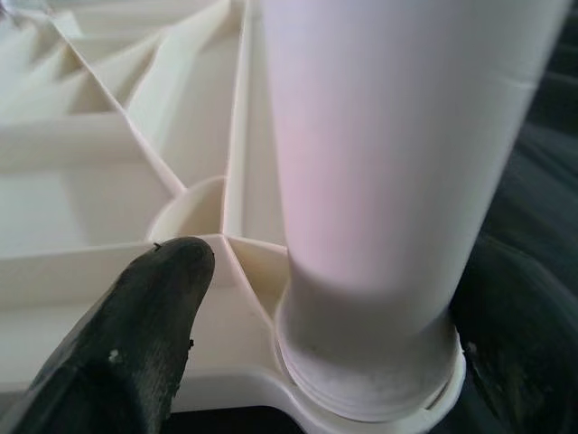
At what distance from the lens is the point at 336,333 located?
0.246 ft

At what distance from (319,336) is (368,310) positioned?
1.5 centimetres

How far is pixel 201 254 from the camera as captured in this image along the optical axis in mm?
89

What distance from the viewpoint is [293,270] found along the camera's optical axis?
76mm

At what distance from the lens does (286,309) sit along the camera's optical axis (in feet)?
0.284

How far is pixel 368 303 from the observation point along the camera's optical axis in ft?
0.221

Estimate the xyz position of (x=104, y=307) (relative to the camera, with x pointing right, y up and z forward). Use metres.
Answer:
(-0.033, -0.017, 0.064)

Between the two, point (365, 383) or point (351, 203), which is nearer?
point (351, 203)

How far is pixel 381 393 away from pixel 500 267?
0.037 meters

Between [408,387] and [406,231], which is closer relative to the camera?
[406,231]

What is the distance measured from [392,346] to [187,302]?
0.044 metres

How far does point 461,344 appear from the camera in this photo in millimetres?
75

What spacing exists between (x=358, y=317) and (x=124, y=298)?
0.143 ft

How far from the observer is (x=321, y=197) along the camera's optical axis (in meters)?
0.058

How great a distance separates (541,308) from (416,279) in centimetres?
2.2

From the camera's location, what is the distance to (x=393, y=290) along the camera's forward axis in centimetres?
6.5

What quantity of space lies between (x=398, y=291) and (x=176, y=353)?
0.044m

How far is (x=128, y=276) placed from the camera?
71 millimetres

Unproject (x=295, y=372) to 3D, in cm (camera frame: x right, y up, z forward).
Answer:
(0.2, -3.9, 8.9)

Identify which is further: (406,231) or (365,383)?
(365,383)

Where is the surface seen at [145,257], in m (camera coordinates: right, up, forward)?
(-0.031, -0.010, 0.078)
